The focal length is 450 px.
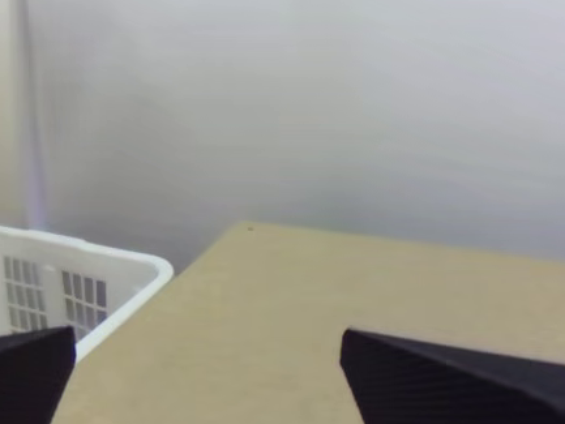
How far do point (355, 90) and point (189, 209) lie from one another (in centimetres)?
31.2

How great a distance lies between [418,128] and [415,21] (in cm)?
14.3

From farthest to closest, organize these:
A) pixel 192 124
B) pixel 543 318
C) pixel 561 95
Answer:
pixel 192 124 > pixel 561 95 > pixel 543 318

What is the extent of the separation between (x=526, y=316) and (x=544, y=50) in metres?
0.36

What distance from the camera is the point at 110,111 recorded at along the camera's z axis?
675 mm

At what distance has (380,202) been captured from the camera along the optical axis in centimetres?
62.4

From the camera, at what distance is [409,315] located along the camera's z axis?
0.39m

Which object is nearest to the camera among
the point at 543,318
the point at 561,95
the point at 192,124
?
the point at 543,318

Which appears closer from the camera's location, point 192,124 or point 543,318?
point 543,318

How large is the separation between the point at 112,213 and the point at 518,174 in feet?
2.11

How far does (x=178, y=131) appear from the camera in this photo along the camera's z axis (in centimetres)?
66.1

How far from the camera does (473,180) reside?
1.917 ft

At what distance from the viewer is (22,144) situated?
2.342ft

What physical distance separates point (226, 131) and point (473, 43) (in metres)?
0.37

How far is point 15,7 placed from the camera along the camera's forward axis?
25.01 inches

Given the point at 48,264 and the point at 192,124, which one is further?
the point at 192,124

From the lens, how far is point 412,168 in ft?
1.97

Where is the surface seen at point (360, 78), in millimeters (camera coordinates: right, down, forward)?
(109, -177, 582)

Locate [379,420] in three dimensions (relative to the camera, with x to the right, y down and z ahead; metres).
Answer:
(0.022, 0.044, 0.089)

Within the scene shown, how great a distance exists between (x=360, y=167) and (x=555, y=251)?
0.32 metres

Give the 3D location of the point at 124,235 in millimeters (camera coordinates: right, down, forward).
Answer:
(-269, 40, 737)

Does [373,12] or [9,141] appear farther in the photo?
[9,141]

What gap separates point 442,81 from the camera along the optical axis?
0.56 metres
